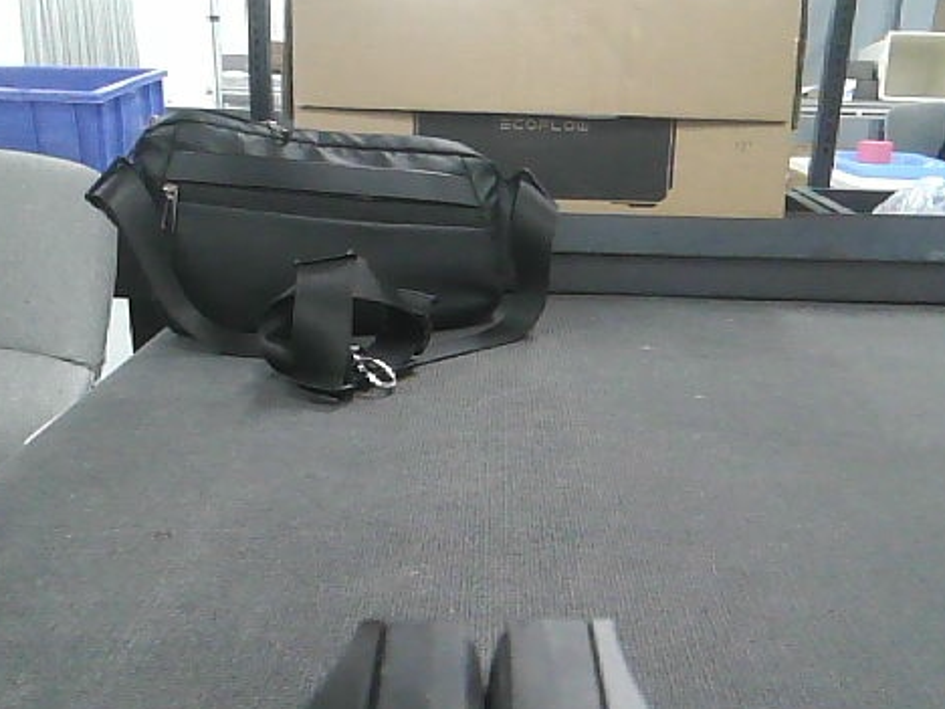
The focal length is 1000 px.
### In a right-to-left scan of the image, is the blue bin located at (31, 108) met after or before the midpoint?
after

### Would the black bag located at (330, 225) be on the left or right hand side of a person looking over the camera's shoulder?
left

